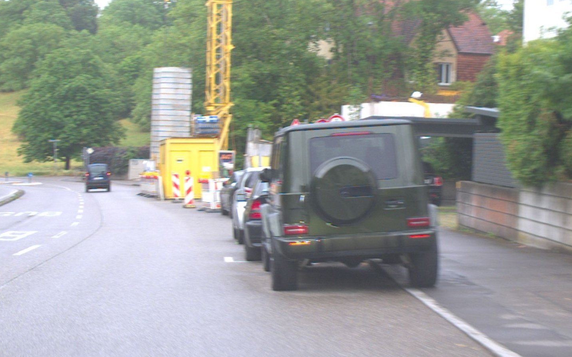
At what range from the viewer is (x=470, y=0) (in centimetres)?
7982

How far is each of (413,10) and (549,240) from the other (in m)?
58.2

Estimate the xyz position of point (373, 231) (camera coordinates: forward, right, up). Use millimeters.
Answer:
(15432, 989, -591)

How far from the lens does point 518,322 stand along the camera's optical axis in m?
12.8

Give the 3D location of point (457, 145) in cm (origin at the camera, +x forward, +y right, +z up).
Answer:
(4854, 607, 117)

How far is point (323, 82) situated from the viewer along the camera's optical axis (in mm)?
79350

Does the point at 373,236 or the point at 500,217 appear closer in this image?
the point at 373,236

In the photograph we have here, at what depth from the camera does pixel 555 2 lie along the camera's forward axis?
42909mm

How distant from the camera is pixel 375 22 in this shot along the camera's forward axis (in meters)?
77.0

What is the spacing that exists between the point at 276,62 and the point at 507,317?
6492 centimetres

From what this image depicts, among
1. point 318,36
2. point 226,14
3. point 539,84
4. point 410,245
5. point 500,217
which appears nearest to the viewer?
point 410,245

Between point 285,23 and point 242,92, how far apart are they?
15.2ft

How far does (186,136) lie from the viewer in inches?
2798

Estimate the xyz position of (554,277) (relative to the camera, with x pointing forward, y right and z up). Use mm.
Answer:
(17005, 3334, -1218)

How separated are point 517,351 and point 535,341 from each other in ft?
1.79

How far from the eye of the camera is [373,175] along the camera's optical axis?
15.1 m

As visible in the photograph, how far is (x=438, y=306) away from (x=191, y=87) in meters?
57.4

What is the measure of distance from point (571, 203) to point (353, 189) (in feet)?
22.6

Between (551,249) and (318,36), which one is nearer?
(551,249)

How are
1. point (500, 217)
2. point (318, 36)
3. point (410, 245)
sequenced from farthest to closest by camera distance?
point (318, 36) > point (500, 217) > point (410, 245)

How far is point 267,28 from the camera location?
254 ft

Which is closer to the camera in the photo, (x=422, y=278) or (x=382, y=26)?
(x=422, y=278)

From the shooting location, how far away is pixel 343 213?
15.1 meters
